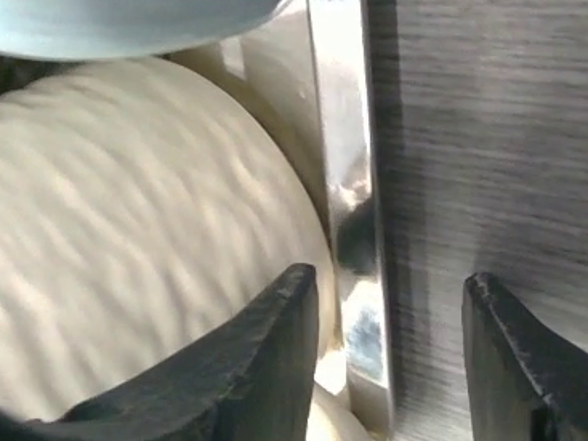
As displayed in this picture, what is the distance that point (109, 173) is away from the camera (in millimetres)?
141

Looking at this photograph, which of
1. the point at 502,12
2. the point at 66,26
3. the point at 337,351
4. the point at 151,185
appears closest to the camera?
the point at 66,26

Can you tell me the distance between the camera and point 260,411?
93 millimetres

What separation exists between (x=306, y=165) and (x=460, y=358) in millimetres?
57

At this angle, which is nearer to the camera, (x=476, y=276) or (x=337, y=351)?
(x=476, y=276)

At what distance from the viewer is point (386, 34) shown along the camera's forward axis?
0.133 metres

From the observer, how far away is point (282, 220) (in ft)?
0.498

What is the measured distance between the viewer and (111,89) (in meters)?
0.153

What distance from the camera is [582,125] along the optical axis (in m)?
0.115

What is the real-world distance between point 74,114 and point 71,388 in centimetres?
5.4

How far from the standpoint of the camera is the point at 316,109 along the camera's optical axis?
15.1 centimetres

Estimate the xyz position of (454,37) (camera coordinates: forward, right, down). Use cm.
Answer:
(12.4, 3.0, -3.4)

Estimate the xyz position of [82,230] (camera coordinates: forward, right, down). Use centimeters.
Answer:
(13.6, -3.8, 0.2)

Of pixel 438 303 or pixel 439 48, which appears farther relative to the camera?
pixel 438 303

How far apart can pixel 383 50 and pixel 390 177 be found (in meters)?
0.028

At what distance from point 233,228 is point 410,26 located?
2.12 inches

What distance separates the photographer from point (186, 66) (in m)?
0.171

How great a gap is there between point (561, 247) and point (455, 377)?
4.8cm

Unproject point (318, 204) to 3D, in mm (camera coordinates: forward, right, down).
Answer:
(160, 6, -4)

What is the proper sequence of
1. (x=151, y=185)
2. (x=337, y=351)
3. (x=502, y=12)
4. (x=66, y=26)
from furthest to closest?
(x=337, y=351) > (x=151, y=185) > (x=502, y=12) > (x=66, y=26)

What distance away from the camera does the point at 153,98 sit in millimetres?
154

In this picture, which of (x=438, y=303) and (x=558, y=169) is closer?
(x=558, y=169)
